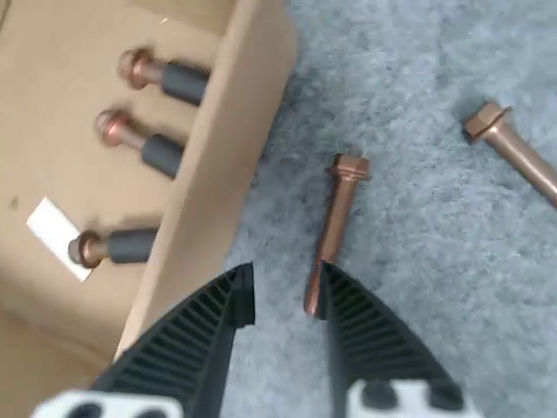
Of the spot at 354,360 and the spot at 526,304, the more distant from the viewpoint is the spot at 526,304.
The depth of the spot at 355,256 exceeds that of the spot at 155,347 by 3.4 inches.
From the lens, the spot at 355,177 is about 6.4 inches away.
